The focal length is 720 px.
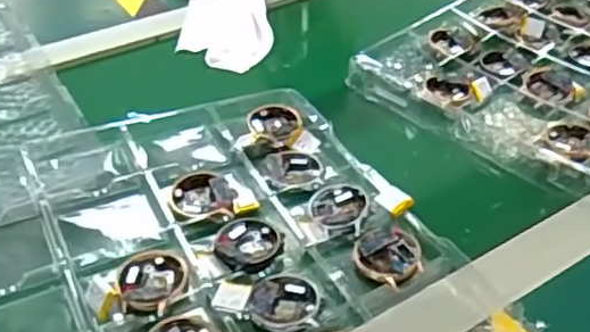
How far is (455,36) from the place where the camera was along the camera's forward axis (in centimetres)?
70.4

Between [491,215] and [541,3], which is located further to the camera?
[541,3]

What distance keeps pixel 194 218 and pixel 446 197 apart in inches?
7.14

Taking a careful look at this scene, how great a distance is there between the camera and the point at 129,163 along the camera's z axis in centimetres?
56.1

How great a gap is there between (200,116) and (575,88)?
330 mm

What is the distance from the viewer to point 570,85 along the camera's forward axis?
2.053 ft

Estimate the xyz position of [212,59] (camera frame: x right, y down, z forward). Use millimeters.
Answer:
(-78, -102, 695)

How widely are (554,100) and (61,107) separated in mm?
421

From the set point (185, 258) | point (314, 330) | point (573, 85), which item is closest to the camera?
point (314, 330)

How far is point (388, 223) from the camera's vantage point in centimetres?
50.0

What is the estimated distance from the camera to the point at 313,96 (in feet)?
2.931

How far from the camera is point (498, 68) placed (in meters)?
0.662

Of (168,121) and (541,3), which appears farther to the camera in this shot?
(541,3)

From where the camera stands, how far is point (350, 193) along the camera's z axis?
20.94 inches

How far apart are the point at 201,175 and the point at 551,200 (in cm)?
26.2

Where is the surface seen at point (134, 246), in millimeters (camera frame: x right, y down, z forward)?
(-107, 54, 505)

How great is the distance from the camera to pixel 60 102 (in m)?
0.624

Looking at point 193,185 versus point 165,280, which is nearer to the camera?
point 165,280

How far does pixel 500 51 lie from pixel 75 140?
0.394 m

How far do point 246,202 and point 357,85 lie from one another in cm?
17.4

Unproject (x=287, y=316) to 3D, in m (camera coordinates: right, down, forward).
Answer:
(-0.004, 0.092, 0.448)

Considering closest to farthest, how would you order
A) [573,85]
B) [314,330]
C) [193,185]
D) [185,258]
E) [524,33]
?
[314,330] < [185,258] < [193,185] < [573,85] < [524,33]

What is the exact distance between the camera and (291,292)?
462mm
